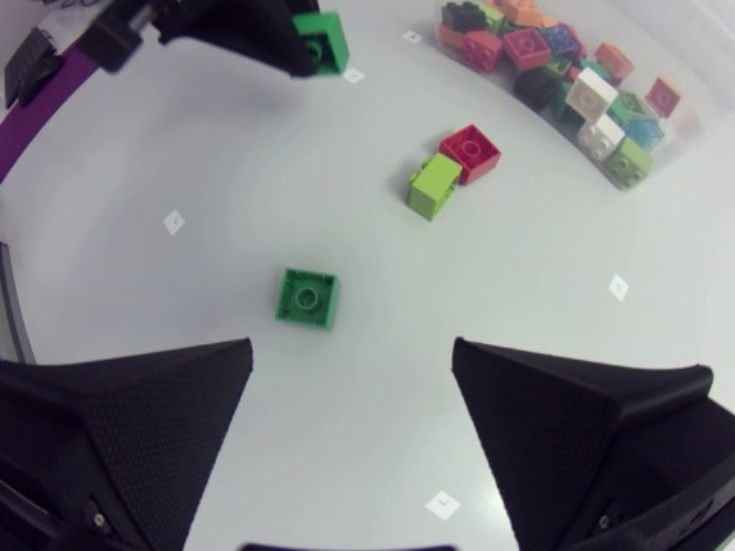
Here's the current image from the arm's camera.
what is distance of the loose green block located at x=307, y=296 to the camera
8.3 inches

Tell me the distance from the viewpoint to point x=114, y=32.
2.6 inches

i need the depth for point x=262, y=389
8.2 inches

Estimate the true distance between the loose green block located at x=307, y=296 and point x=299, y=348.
1.4 inches

